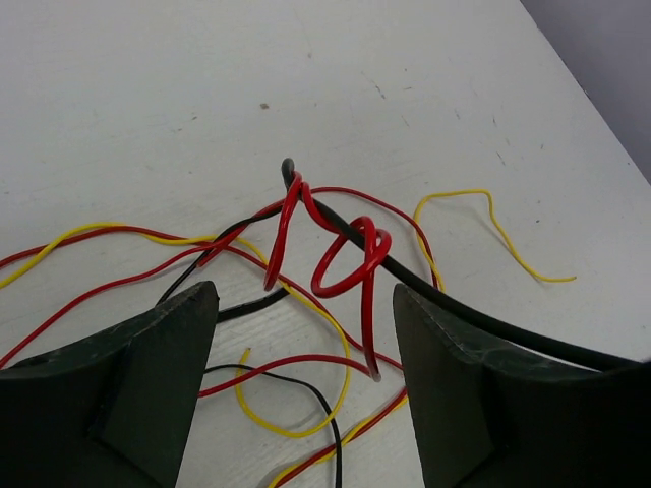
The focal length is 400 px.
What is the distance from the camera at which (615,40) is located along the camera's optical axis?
18.04 inches

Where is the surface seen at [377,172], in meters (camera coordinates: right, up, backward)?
(0.049, 0.062, -0.327)

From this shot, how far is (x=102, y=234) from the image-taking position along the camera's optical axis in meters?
0.243

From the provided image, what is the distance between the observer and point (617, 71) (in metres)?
0.466

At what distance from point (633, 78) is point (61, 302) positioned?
0.605 m

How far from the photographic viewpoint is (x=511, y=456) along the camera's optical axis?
0.065 metres

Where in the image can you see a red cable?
[369, 315]

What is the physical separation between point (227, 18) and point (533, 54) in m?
0.351

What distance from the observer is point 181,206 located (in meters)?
0.265

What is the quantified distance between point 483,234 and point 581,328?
0.119 meters

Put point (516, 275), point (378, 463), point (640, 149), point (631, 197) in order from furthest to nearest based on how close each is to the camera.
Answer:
point (640, 149), point (631, 197), point (516, 275), point (378, 463)

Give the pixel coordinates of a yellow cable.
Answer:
(491, 210)

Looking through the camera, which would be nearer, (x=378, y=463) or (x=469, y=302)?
(x=378, y=463)

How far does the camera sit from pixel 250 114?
0.307 metres

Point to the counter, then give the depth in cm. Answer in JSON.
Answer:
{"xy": [204, 92], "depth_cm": 30.0}

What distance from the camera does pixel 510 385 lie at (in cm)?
6.0

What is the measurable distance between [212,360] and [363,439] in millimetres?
109

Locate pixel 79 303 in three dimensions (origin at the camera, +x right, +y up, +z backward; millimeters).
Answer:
(-137, -32, -228)

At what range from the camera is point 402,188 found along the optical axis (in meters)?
0.331

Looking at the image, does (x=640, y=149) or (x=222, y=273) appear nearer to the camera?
(x=222, y=273)

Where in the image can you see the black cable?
[464, 309]
